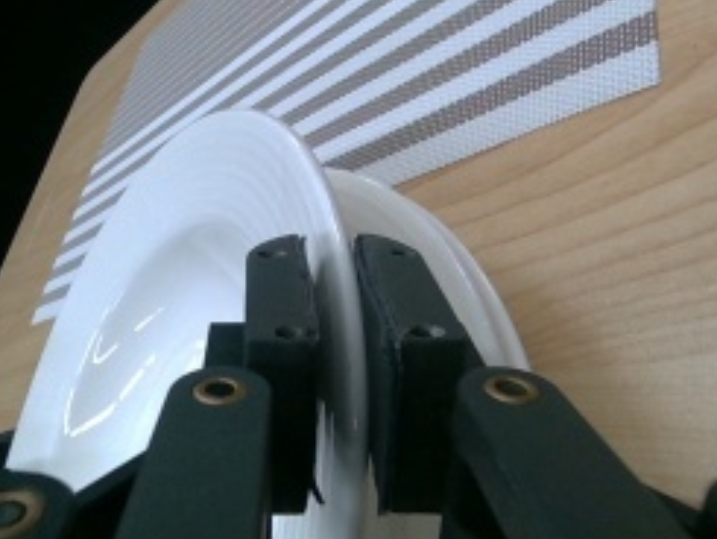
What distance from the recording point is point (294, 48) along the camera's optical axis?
33.7 centimetres

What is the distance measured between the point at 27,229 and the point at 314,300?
0.615 m

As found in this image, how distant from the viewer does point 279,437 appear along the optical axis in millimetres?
80

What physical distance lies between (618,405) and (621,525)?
97 mm

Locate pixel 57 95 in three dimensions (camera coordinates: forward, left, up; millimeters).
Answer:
(1336, 672, 390)

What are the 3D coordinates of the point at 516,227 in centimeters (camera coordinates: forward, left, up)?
(18.6, -4.4, 1.2)

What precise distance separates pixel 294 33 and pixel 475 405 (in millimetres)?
312

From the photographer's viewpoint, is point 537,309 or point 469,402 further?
point 537,309

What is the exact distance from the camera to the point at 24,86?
128.1 cm

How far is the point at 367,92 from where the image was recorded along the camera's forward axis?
0.875ft

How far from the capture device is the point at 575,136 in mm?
184

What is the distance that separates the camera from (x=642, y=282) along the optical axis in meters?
0.154

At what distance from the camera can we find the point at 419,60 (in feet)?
0.818

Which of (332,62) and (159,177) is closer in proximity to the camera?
(159,177)

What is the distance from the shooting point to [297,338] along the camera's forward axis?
0.259 ft

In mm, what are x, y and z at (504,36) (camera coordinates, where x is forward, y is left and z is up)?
(221, -49, 79)

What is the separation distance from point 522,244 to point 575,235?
0.59 inches

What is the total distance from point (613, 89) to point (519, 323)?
0.229 feet

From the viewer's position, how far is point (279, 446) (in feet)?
0.264

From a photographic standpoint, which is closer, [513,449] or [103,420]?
[513,449]

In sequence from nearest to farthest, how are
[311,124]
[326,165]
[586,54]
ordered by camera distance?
[586,54] < [326,165] < [311,124]

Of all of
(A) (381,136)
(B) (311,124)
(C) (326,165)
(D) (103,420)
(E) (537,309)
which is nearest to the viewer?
(E) (537,309)

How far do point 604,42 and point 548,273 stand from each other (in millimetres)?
72
